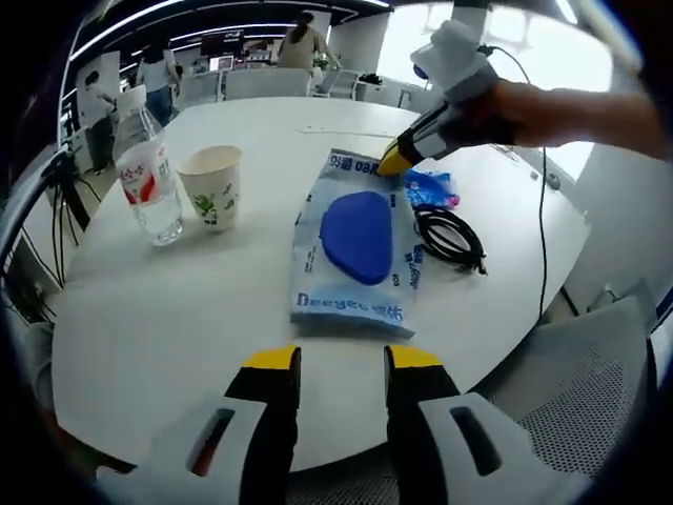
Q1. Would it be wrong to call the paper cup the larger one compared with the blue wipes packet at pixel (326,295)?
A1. Yes.

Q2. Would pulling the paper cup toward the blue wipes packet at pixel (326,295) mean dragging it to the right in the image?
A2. Yes.

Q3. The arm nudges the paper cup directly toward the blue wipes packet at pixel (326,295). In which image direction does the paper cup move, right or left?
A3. Right.

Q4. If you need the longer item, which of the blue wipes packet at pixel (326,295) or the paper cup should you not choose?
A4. The paper cup.

